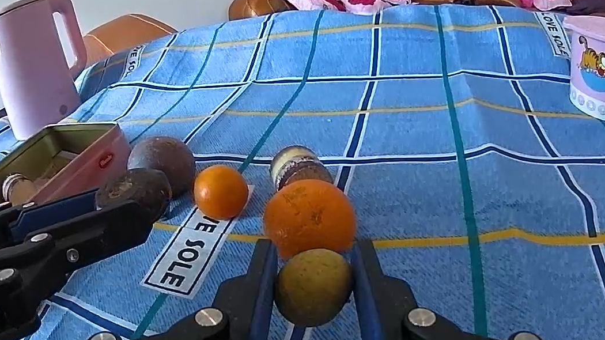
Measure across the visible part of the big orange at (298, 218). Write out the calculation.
Real size ≈ 4.5 cm
Edge pixels: (263, 223), (354, 211)
Size in pixels = √((354 − 263)² + (223 − 211)²) = 92 px
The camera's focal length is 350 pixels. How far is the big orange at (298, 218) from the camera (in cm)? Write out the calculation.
Distance = focal length × real size / size in pixels = 350 × 4.5 / 92 = 17.1 cm
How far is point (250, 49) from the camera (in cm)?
45.1
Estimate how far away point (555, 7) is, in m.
2.328
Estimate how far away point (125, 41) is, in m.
1.159
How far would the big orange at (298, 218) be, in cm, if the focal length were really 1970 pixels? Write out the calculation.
Distance = focal length × real size / size in pixels = 1970 × 4.5 / 92 = 96.4 cm
